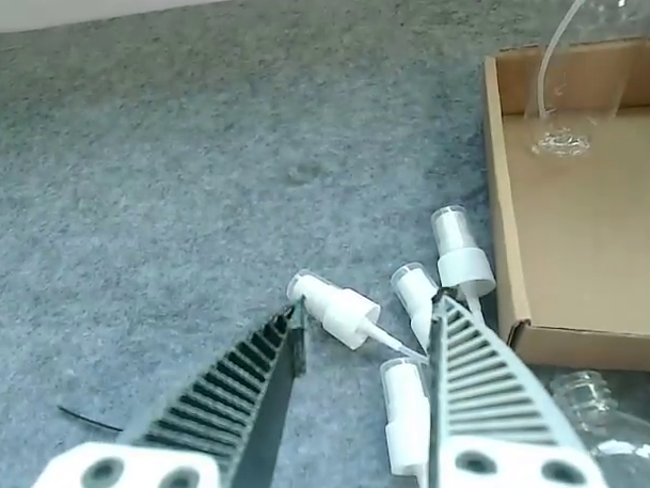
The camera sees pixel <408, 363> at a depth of 20.1 cm.
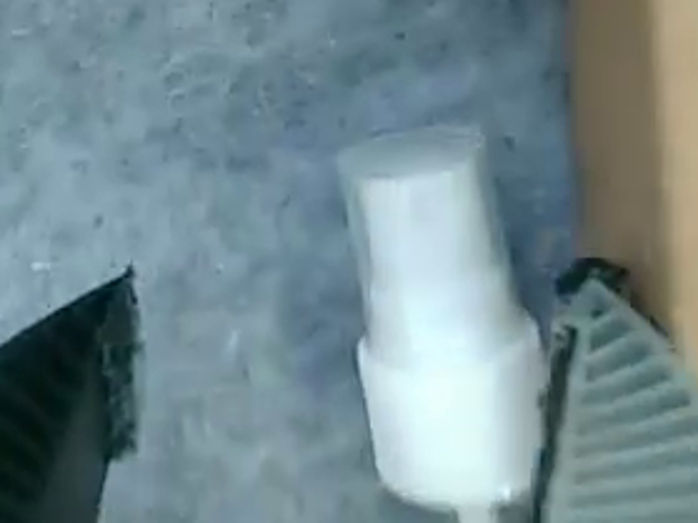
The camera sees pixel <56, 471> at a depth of 10.6 cm.
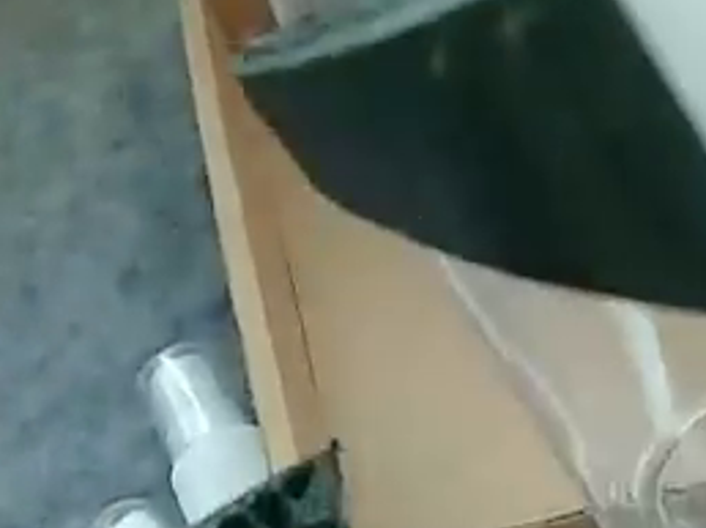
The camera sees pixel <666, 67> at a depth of 6.2 cm.
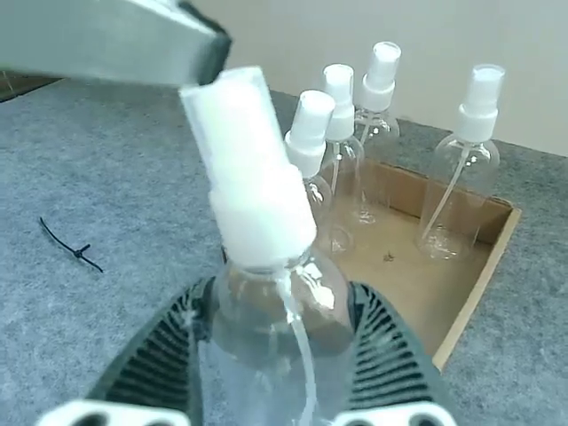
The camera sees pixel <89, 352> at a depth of 25.9 cm.
